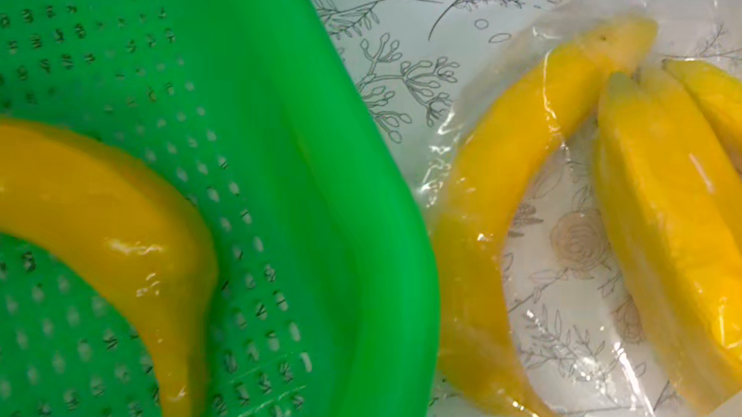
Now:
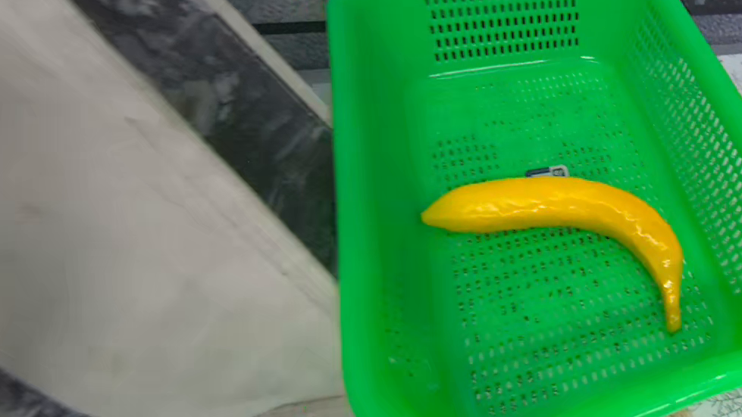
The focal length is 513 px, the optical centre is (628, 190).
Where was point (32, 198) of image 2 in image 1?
out of view
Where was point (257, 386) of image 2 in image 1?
out of view
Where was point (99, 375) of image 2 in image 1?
out of view
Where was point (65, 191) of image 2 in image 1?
out of view
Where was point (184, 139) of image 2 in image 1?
out of view
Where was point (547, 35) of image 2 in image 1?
out of view
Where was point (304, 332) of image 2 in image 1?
out of view
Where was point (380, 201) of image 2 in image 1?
out of view
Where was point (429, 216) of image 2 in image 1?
out of view
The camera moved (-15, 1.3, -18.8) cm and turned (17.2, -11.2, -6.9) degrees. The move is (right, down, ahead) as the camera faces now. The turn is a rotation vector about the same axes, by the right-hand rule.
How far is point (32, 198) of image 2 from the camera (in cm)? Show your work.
In image 1: out of view, so can't triangulate
Estimated depth: about 16.8 cm
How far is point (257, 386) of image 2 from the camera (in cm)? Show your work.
In image 1: out of view, so can't triangulate
Estimated depth: about 25.1 cm
